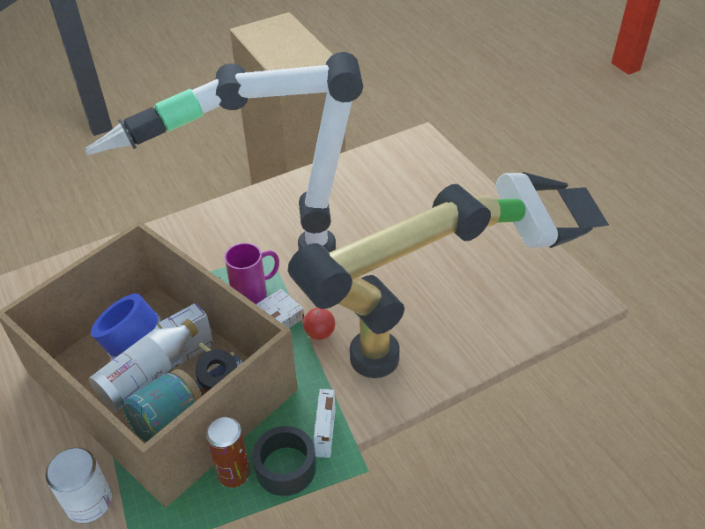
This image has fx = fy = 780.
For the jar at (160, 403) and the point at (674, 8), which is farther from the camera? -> point at (674, 8)
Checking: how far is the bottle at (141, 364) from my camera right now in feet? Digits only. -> 4.0
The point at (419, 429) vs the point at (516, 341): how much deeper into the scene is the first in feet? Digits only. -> 3.2
